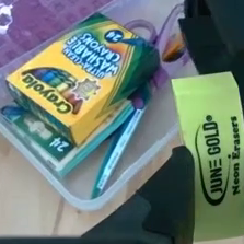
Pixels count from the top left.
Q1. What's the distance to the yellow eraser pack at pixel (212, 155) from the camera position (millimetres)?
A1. Somewhere near 101 mm.

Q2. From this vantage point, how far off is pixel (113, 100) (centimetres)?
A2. 28.1 cm, roughly.

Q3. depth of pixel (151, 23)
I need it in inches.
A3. Maybe 13.9 in.

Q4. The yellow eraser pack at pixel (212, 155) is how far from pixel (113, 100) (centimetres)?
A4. Around 18.4 cm, point to point.

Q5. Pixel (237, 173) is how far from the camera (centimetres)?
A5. 10.1 cm.

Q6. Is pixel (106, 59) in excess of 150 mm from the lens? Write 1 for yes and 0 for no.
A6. 1

